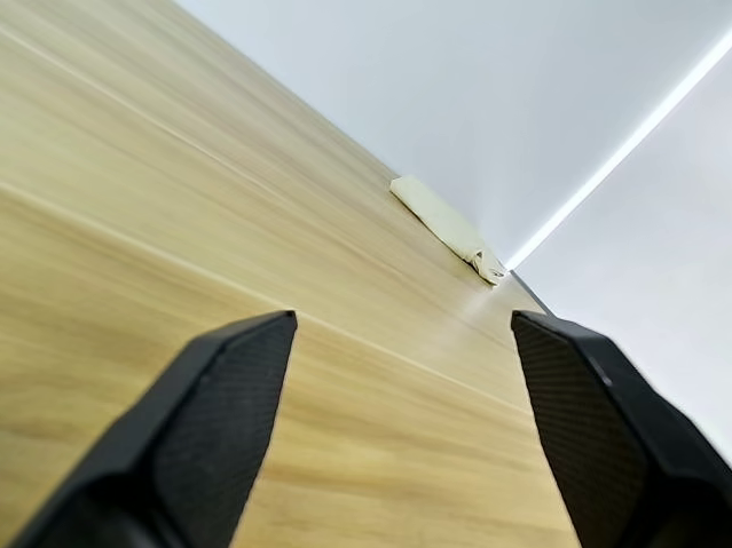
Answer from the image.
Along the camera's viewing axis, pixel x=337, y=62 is 59 cm out.
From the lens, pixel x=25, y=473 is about 8 cm away.
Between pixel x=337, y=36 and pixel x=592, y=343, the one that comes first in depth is pixel x=592, y=343.
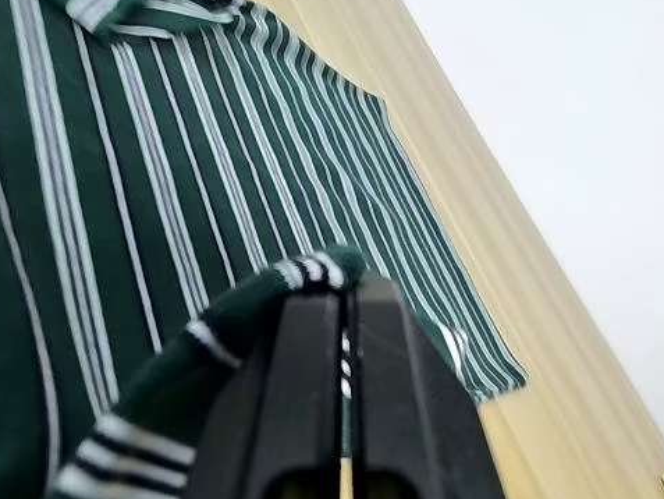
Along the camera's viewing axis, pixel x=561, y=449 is 38 cm out.
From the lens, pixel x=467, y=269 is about 42 cm away.
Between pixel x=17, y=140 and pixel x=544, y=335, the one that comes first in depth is pixel x=17, y=140.
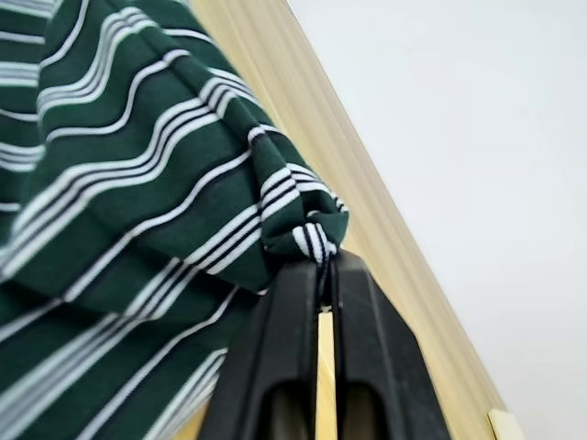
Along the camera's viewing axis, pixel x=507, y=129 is 50 cm out.
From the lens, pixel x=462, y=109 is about 53 cm away.
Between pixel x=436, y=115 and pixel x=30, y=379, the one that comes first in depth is pixel x=30, y=379.
